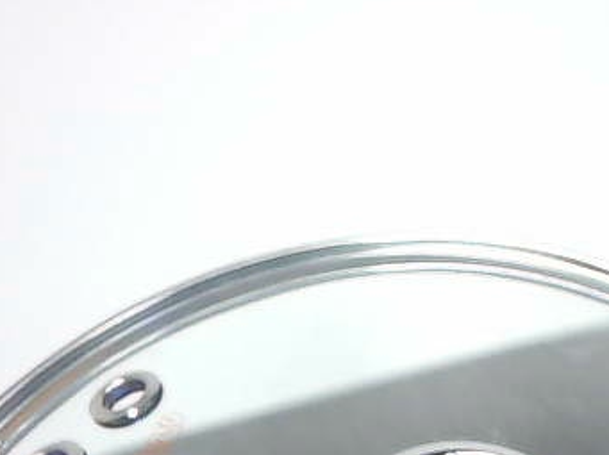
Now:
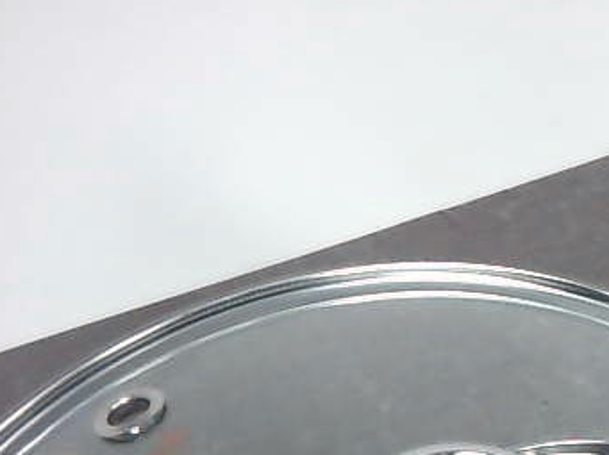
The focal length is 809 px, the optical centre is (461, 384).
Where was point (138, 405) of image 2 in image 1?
moved
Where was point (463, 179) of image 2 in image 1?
[565, 302]
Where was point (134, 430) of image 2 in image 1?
moved
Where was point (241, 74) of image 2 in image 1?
[375, 204]
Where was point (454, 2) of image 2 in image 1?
[568, 148]
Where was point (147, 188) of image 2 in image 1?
[282, 299]
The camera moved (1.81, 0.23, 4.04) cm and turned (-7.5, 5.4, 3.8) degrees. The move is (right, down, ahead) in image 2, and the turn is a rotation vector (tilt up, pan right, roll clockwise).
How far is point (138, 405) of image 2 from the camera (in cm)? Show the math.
In image 1: it moved, so can't triangulate
Depth ≈ 19.4 cm
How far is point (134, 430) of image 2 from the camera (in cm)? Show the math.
In image 1: it moved, so can't triangulate
Depth ≈ 18.5 cm
